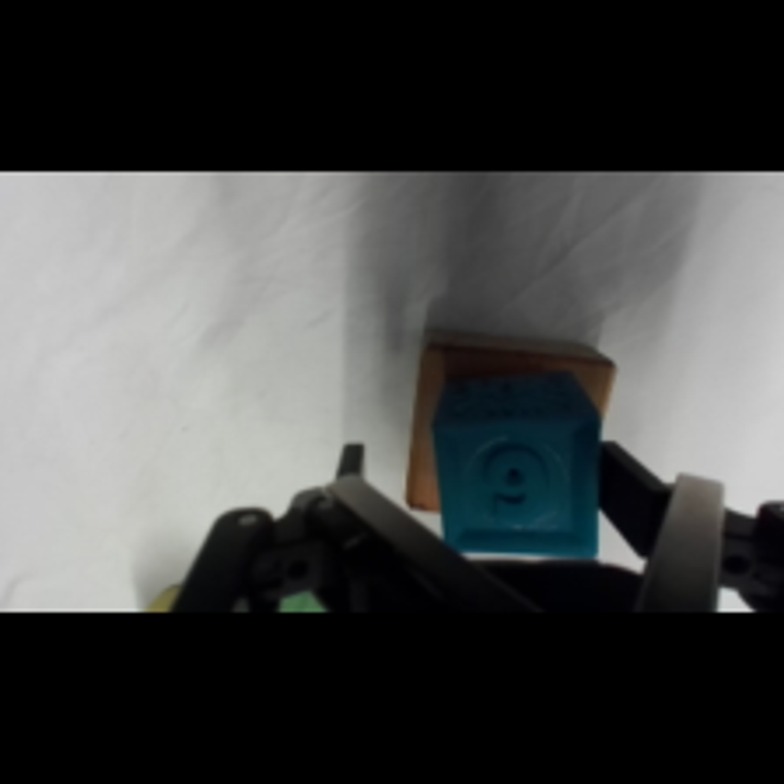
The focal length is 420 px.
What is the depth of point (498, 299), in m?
0.215
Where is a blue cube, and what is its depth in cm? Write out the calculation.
Location: (519, 460)
Opposite edges: (439, 467), (596, 467)
Size in the image = 596 − 439 = 157 px
Actual size ≈ 5.1 cm
Distance from the camera = focal length × actual size / size in the image = 420 × 5.1 / 157 = 13.6 cm
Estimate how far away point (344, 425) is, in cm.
24.4
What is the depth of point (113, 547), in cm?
28.4
